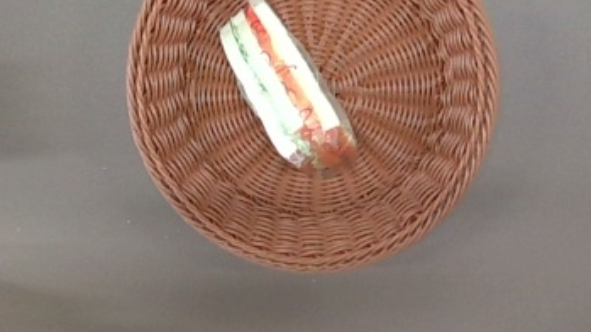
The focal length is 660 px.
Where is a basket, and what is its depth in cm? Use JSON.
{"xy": [427, 180], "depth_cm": 55.5}
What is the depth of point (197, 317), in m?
0.627
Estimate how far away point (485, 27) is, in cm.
50.0
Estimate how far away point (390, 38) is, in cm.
54.5
